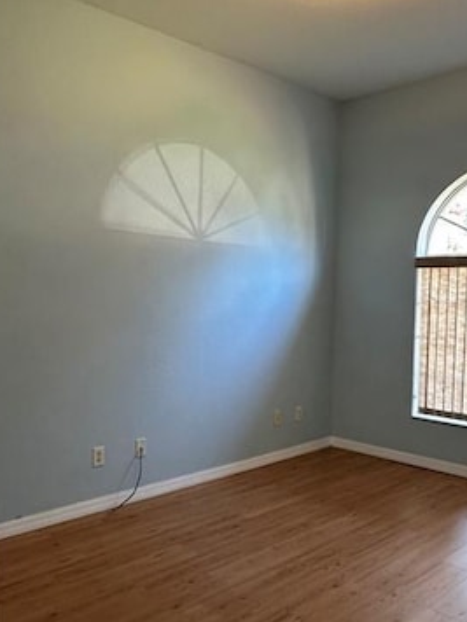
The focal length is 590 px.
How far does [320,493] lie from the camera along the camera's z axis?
3.94 metres

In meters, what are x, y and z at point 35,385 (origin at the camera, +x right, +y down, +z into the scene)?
(-1.11, 0.43, 3.29)

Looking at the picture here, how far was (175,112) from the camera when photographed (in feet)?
12.9

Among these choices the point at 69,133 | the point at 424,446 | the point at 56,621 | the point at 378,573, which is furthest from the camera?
the point at 424,446

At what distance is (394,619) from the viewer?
2.40 meters

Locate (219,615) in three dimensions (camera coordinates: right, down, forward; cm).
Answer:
(-6, 127, 239)

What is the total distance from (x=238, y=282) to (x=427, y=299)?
152cm

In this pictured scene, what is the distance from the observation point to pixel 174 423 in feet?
13.0

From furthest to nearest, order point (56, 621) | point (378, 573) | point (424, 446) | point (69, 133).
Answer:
point (424, 446)
point (69, 133)
point (378, 573)
point (56, 621)

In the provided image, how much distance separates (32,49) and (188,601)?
2.90m

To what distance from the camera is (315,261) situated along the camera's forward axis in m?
5.01

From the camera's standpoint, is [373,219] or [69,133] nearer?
[69,133]

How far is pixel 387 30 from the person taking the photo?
378cm

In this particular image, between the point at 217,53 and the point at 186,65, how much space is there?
1.01 ft

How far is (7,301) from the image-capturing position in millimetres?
3176

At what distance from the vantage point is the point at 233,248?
4.30 metres

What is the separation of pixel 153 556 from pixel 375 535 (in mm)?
1244

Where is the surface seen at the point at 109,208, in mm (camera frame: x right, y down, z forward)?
(-750, -606, 3591)

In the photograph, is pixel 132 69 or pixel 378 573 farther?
pixel 132 69

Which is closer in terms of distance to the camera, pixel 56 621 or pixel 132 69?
pixel 56 621

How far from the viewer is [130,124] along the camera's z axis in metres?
3.68

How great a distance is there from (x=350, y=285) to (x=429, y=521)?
7.17 ft

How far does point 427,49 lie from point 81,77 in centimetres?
231
